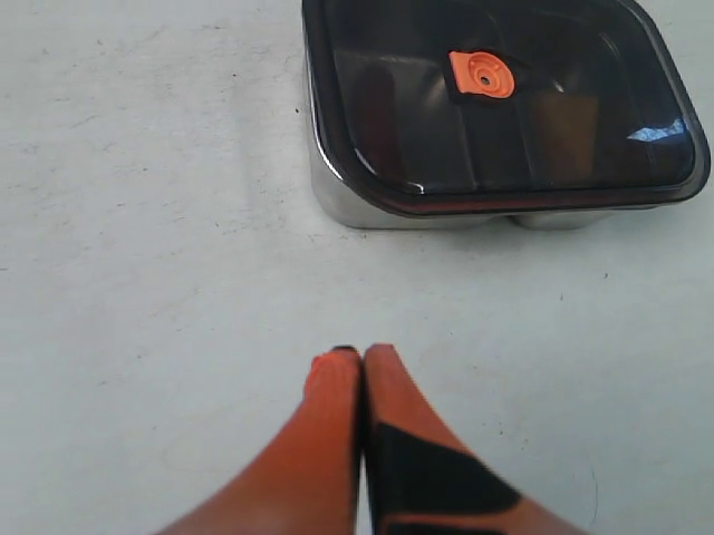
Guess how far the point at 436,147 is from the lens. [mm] 261 mm.
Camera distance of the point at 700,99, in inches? 17.7 in.
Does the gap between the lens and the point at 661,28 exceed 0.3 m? Yes.
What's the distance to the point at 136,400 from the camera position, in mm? 257 mm.
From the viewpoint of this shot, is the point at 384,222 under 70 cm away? Yes.
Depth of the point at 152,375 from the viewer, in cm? 26.3 cm.
